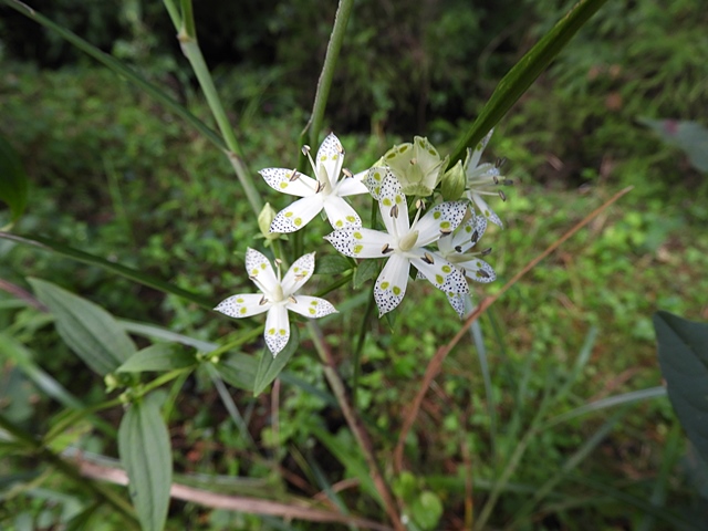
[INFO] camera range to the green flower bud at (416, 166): 6.7 cm.
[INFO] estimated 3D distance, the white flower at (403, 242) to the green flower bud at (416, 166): 1.1 cm.
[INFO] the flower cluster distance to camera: 7.1 cm.
